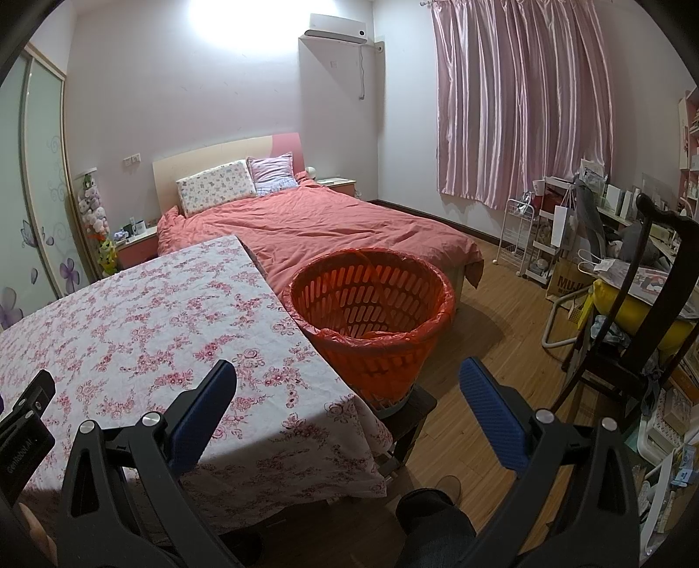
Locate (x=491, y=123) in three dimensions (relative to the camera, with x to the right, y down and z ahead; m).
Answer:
(1.245, -1.424, 1.831)

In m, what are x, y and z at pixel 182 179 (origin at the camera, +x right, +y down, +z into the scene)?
(-1.400, -0.876, 1.805)

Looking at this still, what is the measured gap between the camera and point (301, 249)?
1160 millimetres

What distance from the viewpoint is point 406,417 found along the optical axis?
494mm

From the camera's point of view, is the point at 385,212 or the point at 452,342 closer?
the point at 452,342

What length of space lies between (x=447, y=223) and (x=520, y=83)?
5.488 feet

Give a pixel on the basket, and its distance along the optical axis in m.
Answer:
(370,323), 0.593 m

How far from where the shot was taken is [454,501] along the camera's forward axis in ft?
1.99

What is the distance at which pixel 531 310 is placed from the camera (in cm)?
142.9

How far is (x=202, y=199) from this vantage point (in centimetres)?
188.2

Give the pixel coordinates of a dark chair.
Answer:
(662,309)

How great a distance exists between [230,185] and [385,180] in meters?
1.93

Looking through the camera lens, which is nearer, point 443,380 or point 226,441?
point 226,441

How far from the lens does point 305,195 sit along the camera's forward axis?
6.666 feet

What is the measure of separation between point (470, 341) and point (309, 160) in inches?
93.06

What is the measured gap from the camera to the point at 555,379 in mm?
959

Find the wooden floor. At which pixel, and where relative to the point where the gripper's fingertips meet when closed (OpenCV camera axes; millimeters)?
[493, 349], offset (719, 293, 1065)

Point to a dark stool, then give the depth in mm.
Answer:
[411, 406], 514 mm

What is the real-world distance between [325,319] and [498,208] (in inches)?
86.39

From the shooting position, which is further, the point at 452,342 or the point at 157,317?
the point at 452,342

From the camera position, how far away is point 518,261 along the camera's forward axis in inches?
76.46
